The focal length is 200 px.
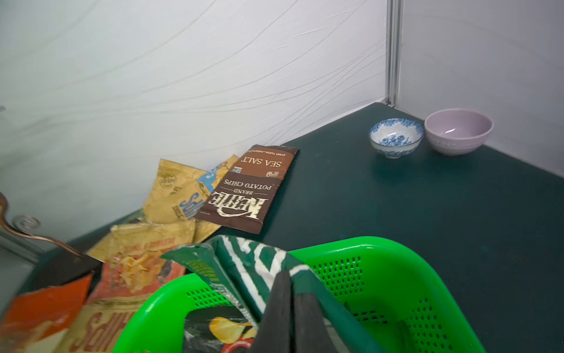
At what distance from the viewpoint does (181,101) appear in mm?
524

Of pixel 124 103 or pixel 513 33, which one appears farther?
pixel 124 103

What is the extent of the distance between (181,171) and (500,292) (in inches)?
27.23

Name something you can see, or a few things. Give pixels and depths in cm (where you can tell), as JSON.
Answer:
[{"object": "dark green bag", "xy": [253, 262]}, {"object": "basket", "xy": [381, 244], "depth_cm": 24.0}]

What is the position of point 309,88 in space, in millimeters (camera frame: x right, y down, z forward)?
(69, -250, 632)

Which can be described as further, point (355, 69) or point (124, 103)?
point (355, 69)

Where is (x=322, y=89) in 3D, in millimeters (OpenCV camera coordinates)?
(112, -252, 648)

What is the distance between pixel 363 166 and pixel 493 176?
23.8 cm

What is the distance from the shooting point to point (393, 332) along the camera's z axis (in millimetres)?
243

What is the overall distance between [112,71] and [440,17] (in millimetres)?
783

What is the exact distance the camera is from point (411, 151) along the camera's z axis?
44.4cm

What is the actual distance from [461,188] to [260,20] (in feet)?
1.88

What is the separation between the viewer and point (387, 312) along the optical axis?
25.2 centimetres

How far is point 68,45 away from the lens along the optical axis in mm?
403

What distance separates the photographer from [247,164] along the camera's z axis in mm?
551

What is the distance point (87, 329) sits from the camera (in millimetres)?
345

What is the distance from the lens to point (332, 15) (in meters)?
0.55

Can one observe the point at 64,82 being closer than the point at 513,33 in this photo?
No
